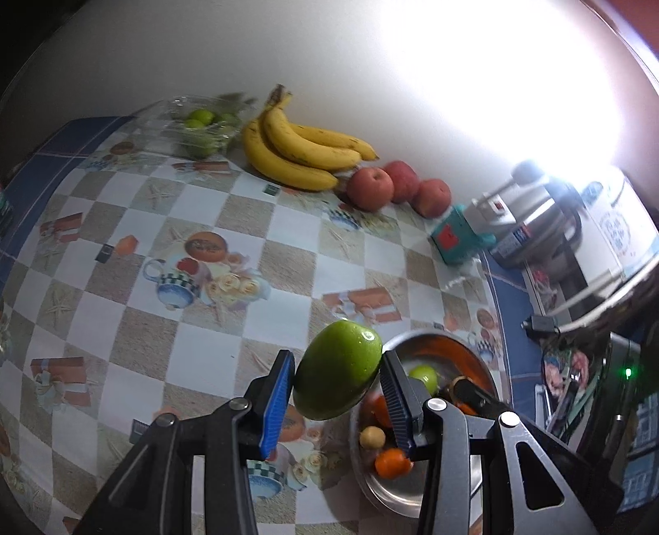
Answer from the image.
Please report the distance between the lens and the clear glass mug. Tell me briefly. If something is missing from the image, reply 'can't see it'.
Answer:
can't see it
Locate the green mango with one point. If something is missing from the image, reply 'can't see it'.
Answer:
[337, 377]
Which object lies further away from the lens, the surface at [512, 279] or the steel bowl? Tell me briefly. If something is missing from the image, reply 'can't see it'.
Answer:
It would be the surface at [512, 279].
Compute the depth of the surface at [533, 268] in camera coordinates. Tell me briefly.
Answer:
Roughly 59.0 cm from the viewpoint.
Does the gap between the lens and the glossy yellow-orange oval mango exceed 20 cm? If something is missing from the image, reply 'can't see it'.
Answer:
can't see it
